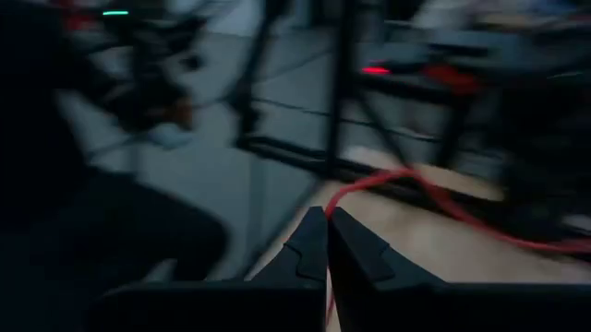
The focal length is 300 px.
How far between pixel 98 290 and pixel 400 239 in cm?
50.2

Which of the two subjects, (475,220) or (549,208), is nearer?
(549,208)

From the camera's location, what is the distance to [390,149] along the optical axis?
60.5cm

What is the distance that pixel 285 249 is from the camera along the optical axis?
0.233 ft

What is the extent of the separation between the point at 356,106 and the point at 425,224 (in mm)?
264

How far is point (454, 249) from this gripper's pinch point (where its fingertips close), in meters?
0.512

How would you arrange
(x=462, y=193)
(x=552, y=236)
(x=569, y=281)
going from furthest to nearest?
(x=462, y=193), (x=552, y=236), (x=569, y=281)

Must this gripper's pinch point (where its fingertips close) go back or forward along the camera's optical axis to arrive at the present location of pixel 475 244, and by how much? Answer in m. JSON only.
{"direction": "forward", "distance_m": 0.428}

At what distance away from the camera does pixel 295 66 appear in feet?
12.859

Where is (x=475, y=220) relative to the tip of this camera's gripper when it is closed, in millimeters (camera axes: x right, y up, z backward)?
(336, -87, -477)

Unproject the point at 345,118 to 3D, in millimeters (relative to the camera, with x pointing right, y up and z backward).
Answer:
(96, 99, -612)

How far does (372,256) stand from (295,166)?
654 mm

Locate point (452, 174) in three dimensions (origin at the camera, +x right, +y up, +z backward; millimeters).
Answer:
(366, -18, -712)

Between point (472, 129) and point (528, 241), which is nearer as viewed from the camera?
point (528, 241)

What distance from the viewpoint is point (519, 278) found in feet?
1.580

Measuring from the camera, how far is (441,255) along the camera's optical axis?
0.515 metres

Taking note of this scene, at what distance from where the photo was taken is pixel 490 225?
22.73 inches

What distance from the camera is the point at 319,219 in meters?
0.091

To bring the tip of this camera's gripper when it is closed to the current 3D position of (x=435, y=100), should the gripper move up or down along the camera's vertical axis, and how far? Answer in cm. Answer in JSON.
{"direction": "up", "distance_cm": 22.2}

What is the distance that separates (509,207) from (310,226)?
60.2 cm

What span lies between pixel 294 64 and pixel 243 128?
338.8cm

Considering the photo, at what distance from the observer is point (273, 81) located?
346.2cm

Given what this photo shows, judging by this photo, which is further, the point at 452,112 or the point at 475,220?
the point at 452,112

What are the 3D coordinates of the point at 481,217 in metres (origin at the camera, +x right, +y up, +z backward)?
(0.362, -0.099, -0.589)

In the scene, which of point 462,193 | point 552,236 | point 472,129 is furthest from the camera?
point 472,129

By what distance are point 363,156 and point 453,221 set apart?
264 mm

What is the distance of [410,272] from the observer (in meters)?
0.061
